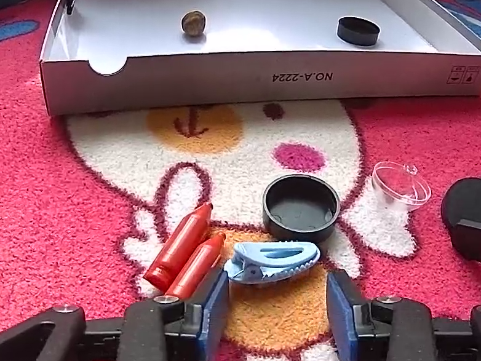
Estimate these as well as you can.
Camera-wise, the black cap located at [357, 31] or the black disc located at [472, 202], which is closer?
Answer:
The black disc
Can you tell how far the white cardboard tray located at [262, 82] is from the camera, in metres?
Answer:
About 0.258 m
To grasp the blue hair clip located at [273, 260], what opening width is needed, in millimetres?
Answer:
About 16 mm
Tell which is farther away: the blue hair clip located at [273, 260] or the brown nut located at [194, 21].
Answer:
The brown nut
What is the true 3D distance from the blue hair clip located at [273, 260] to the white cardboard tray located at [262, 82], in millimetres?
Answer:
About 122 mm
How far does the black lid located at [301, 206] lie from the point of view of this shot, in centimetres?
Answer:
About 20.5 cm
